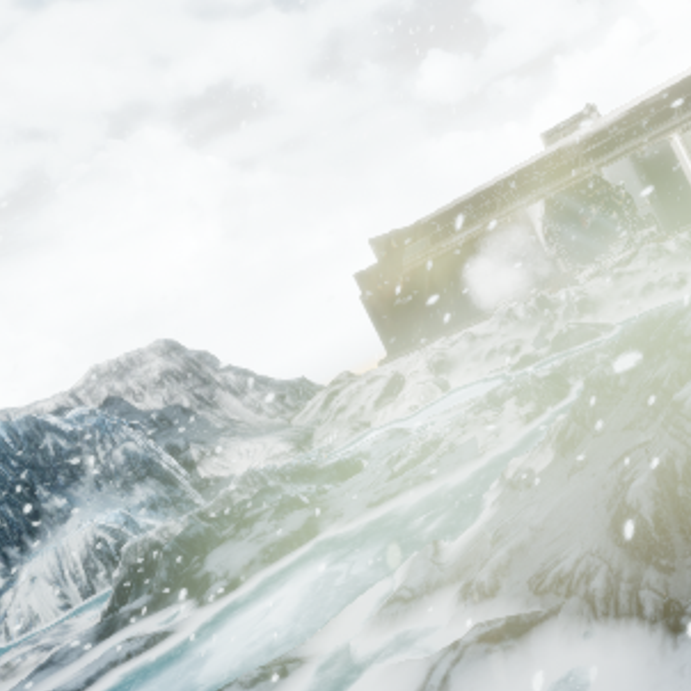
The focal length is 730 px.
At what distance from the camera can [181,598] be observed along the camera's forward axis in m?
13.3

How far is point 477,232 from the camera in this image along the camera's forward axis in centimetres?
2598

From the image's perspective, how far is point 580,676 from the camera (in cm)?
534

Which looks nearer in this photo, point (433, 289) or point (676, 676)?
point (676, 676)

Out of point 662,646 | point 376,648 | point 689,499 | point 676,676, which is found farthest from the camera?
point 376,648

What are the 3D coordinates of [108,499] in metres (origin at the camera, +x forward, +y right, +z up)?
(22.92, -6.31, -4.15)

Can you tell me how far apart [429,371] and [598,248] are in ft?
44.6

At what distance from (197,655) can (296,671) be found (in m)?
3.73

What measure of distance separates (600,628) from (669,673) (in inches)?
34.5

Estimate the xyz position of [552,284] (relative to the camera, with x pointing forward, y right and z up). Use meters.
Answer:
(23.67, 7.01, 2.05)

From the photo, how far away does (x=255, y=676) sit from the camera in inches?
312

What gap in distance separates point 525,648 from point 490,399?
340 inches

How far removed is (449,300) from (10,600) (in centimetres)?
1567

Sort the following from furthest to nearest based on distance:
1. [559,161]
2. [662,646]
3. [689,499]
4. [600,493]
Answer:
[559,161], [600,493], [689,499], [662,646]

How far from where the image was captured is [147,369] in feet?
96.7

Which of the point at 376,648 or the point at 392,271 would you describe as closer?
the point at 376,648

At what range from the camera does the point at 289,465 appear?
16.4m

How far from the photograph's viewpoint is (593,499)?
22.4ft

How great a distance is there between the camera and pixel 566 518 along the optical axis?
6998mm

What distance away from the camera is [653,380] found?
7.14 metres

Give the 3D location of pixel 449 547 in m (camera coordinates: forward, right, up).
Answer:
(8.90, 1.30, -2.36)

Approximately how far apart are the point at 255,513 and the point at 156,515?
8.04 metres
